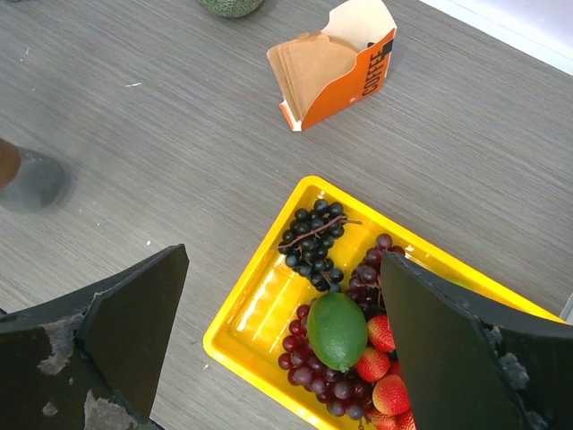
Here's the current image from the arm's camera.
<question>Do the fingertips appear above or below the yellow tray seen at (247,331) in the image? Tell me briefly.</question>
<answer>The fingertips appear above the yellow tray seen at (247,331) in the image.</answer>
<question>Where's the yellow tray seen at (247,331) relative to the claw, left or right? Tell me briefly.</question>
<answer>Left!</answer>
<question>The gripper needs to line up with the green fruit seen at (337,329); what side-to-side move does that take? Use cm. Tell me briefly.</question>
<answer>Roughly 5.3 centimetres right for the green fruit seen at (337,329).</answer>
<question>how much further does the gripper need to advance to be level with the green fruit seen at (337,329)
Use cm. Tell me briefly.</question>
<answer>Still 5.8 centimetres.</answer>
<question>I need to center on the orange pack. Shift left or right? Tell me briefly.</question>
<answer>The answer is right.</answer>
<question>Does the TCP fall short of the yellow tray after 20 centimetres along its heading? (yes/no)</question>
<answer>no</answer>
